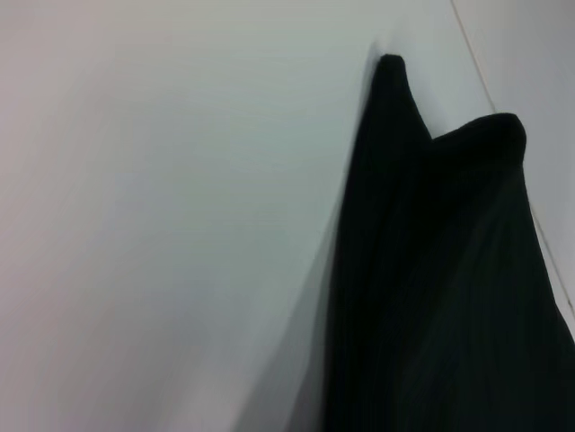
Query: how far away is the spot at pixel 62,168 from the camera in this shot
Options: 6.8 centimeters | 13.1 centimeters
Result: 13.1 centimeters
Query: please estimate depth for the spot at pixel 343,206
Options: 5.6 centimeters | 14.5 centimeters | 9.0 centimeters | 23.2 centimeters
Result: 23.2 centimeters
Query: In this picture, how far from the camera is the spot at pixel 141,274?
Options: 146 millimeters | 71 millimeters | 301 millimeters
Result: 146 millimeters
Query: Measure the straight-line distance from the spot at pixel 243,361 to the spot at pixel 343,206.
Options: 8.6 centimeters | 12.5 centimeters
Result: 8.6 centimeters
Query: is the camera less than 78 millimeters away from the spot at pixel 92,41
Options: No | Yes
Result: No
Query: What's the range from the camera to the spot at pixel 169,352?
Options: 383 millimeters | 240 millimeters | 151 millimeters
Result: 151 millimeters
